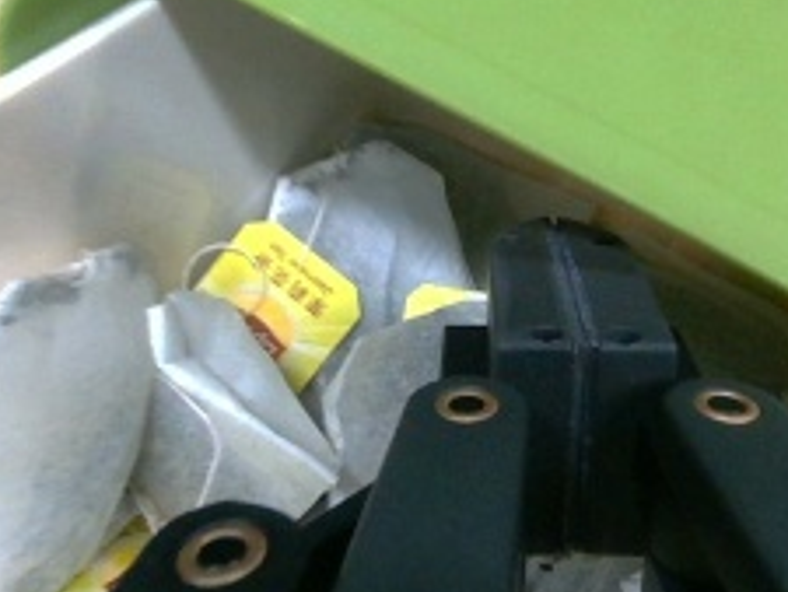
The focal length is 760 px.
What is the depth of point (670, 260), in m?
0.160
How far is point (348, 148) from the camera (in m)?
0.167
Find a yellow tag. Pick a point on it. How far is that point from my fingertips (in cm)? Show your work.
Where the fingertips would meet: at (535, 295), depth ≈ 11.2 cm
Yellow tag: at (292, 296), depth ≈ 14.3 cm
Ahead = object depth - fingertip depth = 14.3 - 11.2 = 3.1 cm
Right of the fingertips ≈ -4.3 cm
Down from the fingertips ≈ 0.2 cm
Distance = sqrt(ahead^2 + right^2 + down^2) = sqrt(3.1^2 + (-4.3)^2 + 0.2^2) = 5.3 cm
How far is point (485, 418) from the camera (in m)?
0.070
